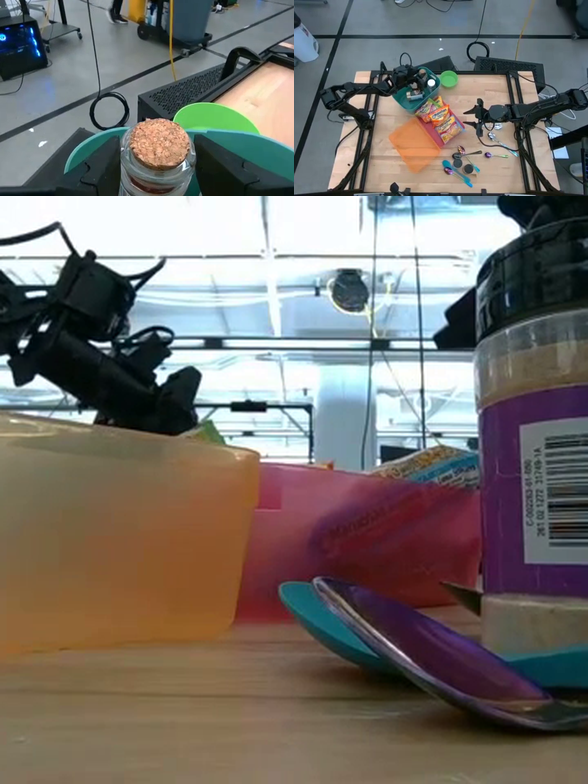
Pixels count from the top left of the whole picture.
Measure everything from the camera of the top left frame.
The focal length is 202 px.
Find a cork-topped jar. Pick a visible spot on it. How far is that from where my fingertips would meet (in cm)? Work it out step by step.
Where the fingertips would meet: pixel (155, 142), depth ≈ 11.0 cm
Cork-topped jar: pixel (160, 145), depth ≈ 9.3 cm
Ahead = object depth - fingertip depth = 9.3 - 11.0 = -1.7 cm
Right of the fingertips ≈ 0.1 cm
Down from the fingertips ≈ -0.1 cm
Total distance = sqrt(ahead^2 + right^2 + down^2) = sqrt((-1.7)^2 + 0.1^2 + (-0.1)^2) = 1.7 cm
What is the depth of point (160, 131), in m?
0.100
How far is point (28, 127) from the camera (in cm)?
148.0
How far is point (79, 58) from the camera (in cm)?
232.6
